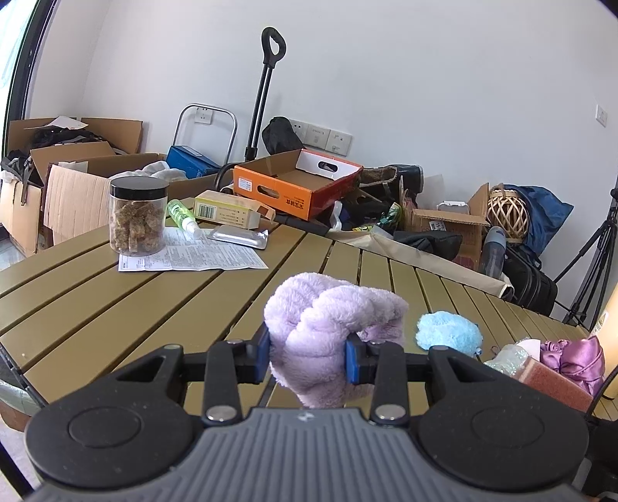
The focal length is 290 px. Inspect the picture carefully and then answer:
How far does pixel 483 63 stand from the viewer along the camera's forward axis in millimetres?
801

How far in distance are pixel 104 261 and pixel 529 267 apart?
0.87m

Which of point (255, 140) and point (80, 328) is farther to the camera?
point (255, 140)

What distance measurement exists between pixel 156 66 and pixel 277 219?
113.3 centimetres

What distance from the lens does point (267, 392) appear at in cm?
21.0

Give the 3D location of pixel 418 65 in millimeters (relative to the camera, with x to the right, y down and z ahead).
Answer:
(426, -741, 872)

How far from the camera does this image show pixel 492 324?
0.42m

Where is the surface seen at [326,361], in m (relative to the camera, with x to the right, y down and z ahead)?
(0.008, 0.045, 0.120)

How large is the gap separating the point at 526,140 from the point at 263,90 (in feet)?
3.43

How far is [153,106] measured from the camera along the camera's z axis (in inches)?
43.24

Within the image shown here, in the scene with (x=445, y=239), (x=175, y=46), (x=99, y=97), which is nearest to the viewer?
(x=445, y=239)

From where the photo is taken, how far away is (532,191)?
830 millimetres

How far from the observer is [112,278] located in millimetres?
278

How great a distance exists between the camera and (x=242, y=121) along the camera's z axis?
1.07 meters

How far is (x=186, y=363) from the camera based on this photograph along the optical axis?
0.288 feet

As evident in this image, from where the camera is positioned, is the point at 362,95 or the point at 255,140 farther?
the point at 362,95

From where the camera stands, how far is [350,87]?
3.144 feet

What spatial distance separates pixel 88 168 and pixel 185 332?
0.93 m

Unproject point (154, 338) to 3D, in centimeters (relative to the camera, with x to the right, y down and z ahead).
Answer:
(-13.6, 7.2, 22.4)

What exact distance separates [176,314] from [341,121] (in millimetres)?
982

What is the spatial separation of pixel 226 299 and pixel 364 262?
0.30 meters

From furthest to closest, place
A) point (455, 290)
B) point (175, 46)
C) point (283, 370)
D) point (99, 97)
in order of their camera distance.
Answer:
point (99, 97), point (175, 46), point (455, 290), point (283, 370)

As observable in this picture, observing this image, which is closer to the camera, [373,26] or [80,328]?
[80,328]
